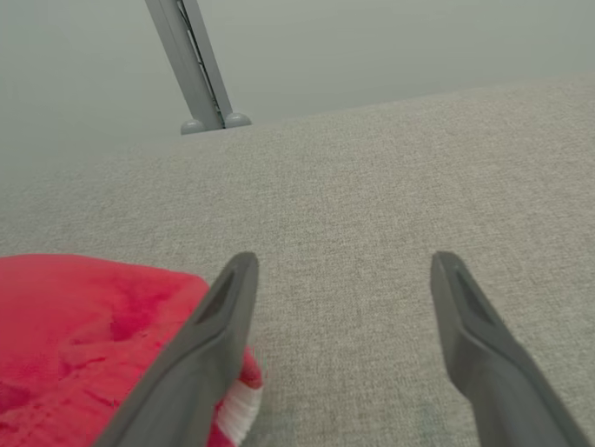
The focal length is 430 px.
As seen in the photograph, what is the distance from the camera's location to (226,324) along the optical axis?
83 mm

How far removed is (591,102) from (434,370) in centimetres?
25.7

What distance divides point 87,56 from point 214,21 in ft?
0.632

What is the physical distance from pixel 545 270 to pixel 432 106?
196 mm

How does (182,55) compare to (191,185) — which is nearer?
(191,185)

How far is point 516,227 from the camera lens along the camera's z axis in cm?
19.8

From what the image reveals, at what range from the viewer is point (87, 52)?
0.628m

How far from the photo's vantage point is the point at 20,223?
286 millimetres

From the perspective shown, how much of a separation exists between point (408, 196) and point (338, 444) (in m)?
0.136

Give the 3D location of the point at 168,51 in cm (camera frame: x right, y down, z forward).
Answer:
(-18.3, -24.5, 62.8)

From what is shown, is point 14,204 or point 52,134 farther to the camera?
point 52,134

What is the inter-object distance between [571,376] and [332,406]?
8.4cm

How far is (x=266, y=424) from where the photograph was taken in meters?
0.147

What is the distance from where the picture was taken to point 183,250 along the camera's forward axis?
230mm

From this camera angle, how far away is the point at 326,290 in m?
0.189

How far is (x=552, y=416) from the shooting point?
6.3cm

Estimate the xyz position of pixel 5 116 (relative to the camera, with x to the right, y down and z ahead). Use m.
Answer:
(-0.448, -0.165, 0.690)

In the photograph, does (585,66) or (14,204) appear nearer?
(14,204)

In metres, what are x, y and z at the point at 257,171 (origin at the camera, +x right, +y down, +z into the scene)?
(-0.026, -0.034, 0.286)

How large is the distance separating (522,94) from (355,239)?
21.5 centimetres

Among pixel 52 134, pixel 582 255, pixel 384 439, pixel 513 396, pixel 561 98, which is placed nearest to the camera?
pixel 513 396

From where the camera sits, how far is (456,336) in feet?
0.270

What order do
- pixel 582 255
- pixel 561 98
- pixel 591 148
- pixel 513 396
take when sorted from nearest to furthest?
pixel 513 396 < pixel 582 255 < pixel 591 148 < pixel 561 98
